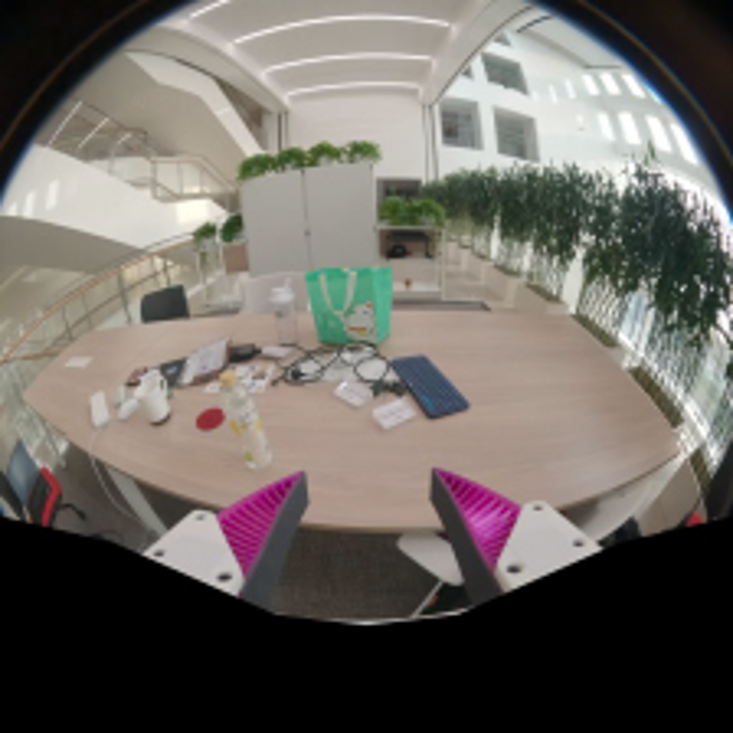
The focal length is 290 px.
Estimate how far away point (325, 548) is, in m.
1.115
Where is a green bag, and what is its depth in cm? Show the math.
Location: (351, 305)
Edges: (312, 305), (391, 305)
Size in pixels = 391 - 312 = 79 px
Physical size ~ 26.7 cm
Distance from the camera = focal length * physical size / size in pixels = 290 * 26.7 / 79 = 98.0 cm
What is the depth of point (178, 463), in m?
0.539
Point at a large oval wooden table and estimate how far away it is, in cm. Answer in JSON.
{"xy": [492, 420], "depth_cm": 64.0}
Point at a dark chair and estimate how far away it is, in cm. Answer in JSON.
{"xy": [165, 302], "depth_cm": 166.5}
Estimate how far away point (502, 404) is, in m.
0.690
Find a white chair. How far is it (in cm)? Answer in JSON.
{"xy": [430, 557], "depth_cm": 41.5}
